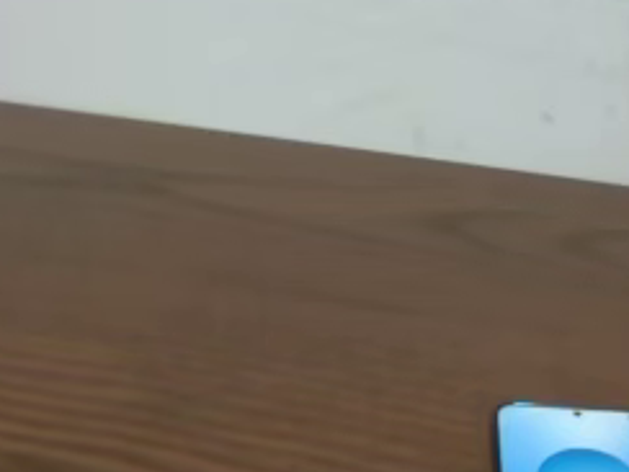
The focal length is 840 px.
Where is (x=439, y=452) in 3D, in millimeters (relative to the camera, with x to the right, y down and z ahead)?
(52, 91, 342)

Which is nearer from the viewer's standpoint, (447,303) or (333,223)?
(447,303)

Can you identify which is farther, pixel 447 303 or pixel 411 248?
pixel 411 248

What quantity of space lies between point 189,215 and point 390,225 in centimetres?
12.1

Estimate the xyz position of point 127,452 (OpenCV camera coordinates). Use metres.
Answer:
(-0.073, 0.087, 0.345)

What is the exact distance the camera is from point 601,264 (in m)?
0.484

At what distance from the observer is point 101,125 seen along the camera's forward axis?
0.647 meters

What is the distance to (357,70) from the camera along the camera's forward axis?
59.9 centimetres

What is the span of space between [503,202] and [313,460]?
27.6 centimetres

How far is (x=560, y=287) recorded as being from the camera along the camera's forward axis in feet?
1.507

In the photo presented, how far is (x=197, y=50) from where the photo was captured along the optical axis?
62.2cm

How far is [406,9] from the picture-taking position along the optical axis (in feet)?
1.877

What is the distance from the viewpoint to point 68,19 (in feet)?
2.083

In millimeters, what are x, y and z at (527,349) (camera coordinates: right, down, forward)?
(107, 57, 408)

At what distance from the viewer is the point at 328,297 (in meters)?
0.448

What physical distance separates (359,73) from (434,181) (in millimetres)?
93

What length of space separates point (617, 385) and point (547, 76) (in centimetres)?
26.0

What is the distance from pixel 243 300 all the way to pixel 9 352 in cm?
11.0

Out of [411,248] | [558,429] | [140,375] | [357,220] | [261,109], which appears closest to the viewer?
[558,429]

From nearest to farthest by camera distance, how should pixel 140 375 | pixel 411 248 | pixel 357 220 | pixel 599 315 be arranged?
pixel 140 375 < pixel 599 315 < pixel 411 248 < pixel 357 220

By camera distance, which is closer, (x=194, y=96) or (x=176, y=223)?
(x=176, y=223)

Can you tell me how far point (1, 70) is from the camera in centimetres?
66.6

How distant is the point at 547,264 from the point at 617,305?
0.176 ft
